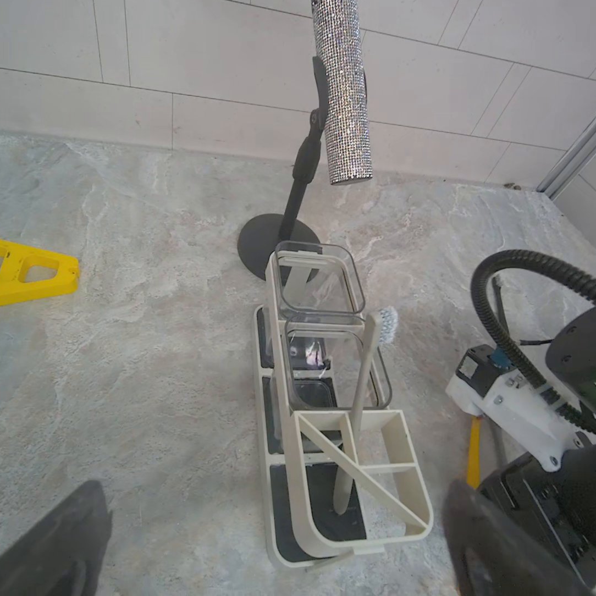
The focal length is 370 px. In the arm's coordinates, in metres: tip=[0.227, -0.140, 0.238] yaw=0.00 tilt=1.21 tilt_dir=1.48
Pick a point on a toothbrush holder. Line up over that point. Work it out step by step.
Toothbrush holder: at (420, 485)
Spot straight below the gripper: (203, 584)
Gap right in the picture ~ 0.119 m
Gap up in the picture ~ 0.038 m
Picture right, in the arm's axes = (cos(yaw), sin(yaw)) = (cos(0.00), sin(0.00)) = (1.000, 0.000)
Picture up, in the arm's axes = (-sin(yaw), cos(yaw)) = (0.000, 1.000)
Move = gap right * picture right + gap up * picture up = 0.119 * (1.000, 0.000) + 0.038 * (0.000, 1.000) = (0.119, 0.038) m
Target = tip + move = (0.227, -0.140) + (0.119, 0.038) = (0.346, -0.102) m
Distance to move = sqrt(0.119**2 + 0.038**2) = 0.125 m
Already lined up (within 0.02 m)? 0.125 >= 0.02, so no
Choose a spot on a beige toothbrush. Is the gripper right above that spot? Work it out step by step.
Beige toothbrush: at (360, 393)
Spot straight below the gripper: (203, 584)
Gap right in the picture ~ 0.081 m
Gap up in the picture ~ 0.085 m
Picture right, in the arm's axes = (cos(yaw), sin(yaw)) = (cos(0.00), sin(0.00)) = (1.000, 0.000)
Picture up, in the arm's axes = (-sin(yaw), cos(yaw)) = (0.000, 1.000)
Move = gap right * picture right + gap up * picture up = 0.081 * (1.000, 0.000) + 0.085 * (0.000, 1.000) = (0.081, 0.085) m
Target = tip + move = (0.227, -0.140) + (0.081, 0.085) = (0.308, -0.055) m
Distance to move = sqrt(0.081**2 + 0.085**2) = 0.117 m
Lined up (within 0.02 m)? 0.117 >= 0.02, so no
